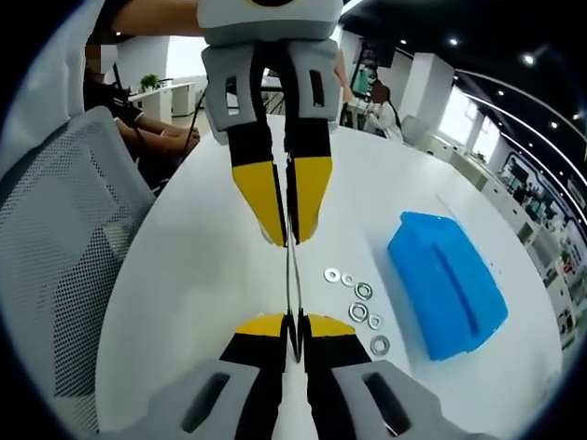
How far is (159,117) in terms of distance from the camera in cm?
229.6

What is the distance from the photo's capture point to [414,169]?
1.702 ft

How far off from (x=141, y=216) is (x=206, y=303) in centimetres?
16.7

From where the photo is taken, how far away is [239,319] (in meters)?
0.14

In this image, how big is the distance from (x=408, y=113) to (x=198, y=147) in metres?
4.35

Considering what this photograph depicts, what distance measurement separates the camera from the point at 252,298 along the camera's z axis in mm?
151

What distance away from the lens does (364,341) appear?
5.30 inches

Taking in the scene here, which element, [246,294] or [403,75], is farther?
[403,75]

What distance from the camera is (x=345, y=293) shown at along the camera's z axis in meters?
0.17

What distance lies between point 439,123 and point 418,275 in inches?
184.31

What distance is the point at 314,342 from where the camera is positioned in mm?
72

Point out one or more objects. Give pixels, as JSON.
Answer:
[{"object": "blue container", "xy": [445, 279]}, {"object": "tweezers", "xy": [291, 268]}]

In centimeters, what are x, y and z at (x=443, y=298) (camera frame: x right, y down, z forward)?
(13.3, 6.9, 12.7)

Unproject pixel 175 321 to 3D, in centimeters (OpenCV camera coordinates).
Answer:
(-9.3, 7.8, 11.9)

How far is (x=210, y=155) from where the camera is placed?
1.086 ft

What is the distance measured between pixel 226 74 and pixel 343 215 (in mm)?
219

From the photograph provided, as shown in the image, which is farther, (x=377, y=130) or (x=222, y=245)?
(x=377, y=130)

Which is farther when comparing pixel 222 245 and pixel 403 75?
pixel 403 75
